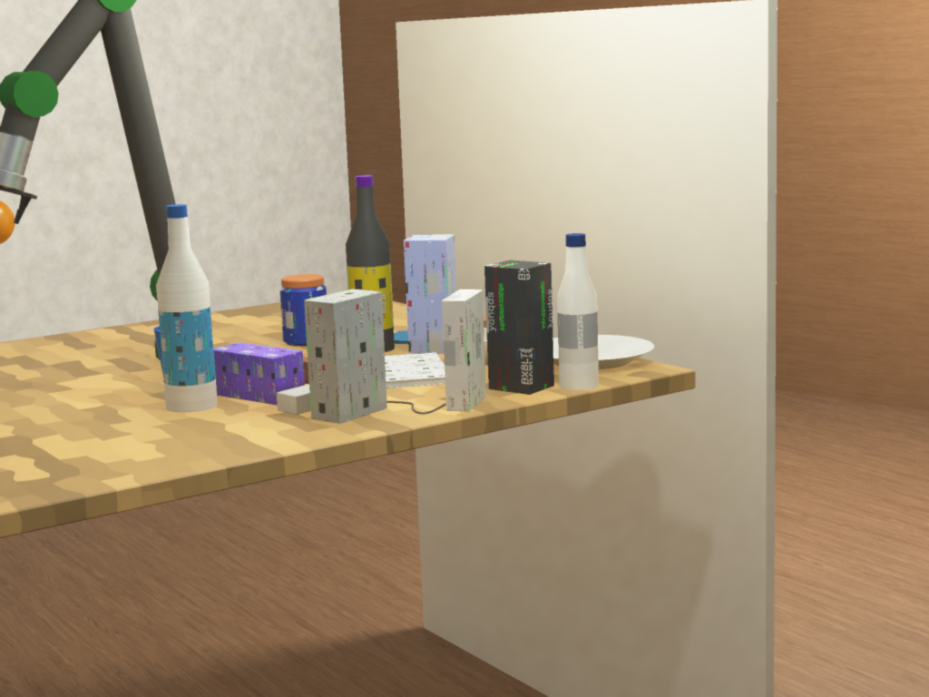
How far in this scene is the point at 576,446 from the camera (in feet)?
9.383

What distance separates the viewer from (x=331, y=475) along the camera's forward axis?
470.9cm

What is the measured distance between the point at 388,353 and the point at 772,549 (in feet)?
2.381

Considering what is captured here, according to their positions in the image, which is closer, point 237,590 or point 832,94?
point 237,590

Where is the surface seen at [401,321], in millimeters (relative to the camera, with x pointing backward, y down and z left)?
(-2830, -51, 120)

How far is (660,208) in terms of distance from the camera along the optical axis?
2.562 metres

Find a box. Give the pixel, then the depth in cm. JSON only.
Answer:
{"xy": [346, 355], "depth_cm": 207.8}

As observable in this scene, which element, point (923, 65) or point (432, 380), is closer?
point (432, 380)

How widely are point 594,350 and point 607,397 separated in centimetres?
7.3

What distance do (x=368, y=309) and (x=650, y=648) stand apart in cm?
102.0

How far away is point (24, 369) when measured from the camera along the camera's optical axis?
252.5 cm

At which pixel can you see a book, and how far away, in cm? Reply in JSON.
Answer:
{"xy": [414, 370], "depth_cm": 235.0}

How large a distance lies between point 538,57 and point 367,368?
921 millimetres

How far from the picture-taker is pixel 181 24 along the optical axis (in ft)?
20.340

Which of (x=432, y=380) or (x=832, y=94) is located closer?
(x=432, y=380)

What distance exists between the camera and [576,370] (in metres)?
2.221

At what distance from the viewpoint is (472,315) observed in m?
2.124

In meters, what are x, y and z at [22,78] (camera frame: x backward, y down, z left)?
(-2.322, -0.423, 0.693)

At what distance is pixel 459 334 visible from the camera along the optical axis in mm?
2102
